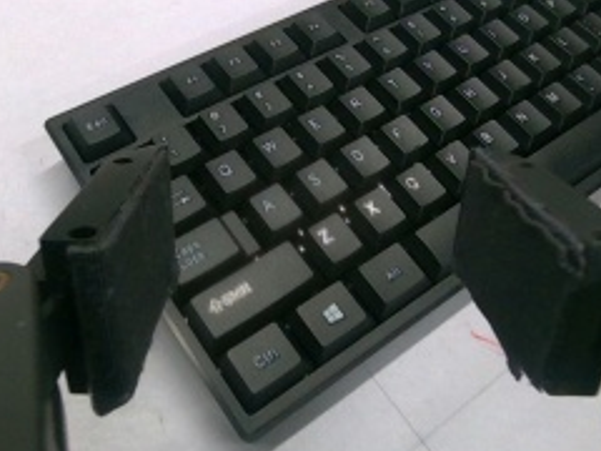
Query: Which is closest to the camera between point [126, 16] and point [201, 154]?
Result: point [201, 154]
Query: From point [214, 432], how far is point [311, 23] in cm? Digits only.
Result: 15.7
Query: What depth would a depth sensor at the camera report for point [159, 169] in cm? Digits only.
Result: 10.4
Query: Estimate how far from the lens point [214, 432] is. Give it in cm. Digits only.
Result: 15.6
Query: closer to camera: point [311, 23] or point [592, 321]?
Result: point [592, 321]
